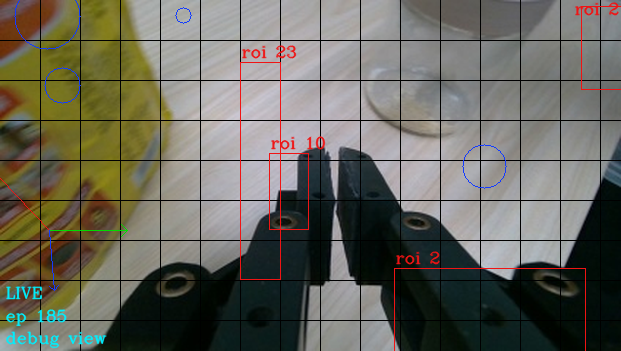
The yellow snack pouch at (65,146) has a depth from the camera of 0.108 m.
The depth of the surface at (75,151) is 0.113 m.
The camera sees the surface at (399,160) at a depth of 0.203 m.
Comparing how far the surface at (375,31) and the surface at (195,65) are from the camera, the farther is the surface at (375,31).
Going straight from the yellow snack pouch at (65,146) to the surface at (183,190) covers 0.074 m.
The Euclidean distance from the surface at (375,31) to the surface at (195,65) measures 0.158 m.
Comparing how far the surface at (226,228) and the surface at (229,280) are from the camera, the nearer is the surface at (229,280).
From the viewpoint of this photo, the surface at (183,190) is 0.178 m away.
